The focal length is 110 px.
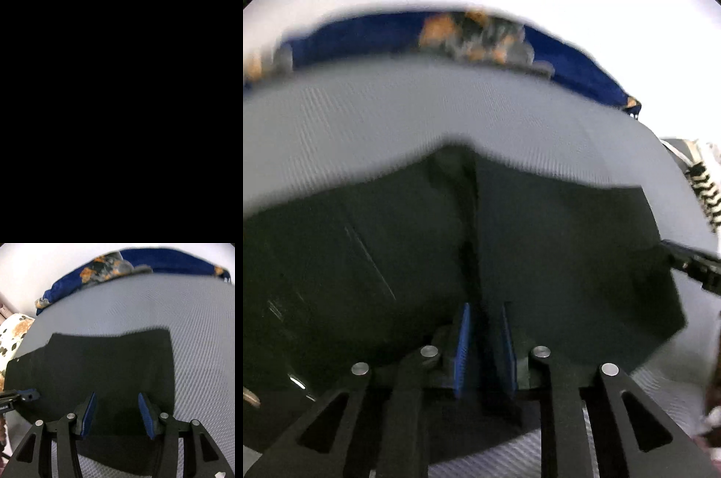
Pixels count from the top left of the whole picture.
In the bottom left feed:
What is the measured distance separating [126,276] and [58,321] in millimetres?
309

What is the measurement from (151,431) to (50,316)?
0.533 metres

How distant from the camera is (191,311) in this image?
181mm

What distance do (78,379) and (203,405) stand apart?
0.648 ft

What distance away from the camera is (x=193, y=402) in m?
0.117

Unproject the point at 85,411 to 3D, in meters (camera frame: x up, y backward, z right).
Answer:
(-0.038, -0.075, -0.024)

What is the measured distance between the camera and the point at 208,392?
4.42 inches

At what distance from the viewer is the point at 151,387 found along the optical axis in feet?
0.425

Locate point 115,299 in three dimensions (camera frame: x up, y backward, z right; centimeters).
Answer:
(16.8, -27.9, -0.7)

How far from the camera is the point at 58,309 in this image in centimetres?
40.9

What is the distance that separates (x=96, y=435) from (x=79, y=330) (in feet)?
0.775

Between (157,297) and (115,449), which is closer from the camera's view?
(115,449)

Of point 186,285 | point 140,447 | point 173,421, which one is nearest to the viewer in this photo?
point 173,421

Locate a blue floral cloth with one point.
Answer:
(135, 263)

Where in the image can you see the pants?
[108, 366]

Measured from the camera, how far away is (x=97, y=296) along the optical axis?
0.325 meters

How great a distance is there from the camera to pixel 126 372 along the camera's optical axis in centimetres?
15.0

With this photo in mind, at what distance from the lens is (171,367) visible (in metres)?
0.144

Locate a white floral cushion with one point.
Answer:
(7, 340)

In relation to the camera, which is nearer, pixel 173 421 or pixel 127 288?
pixel 173 421
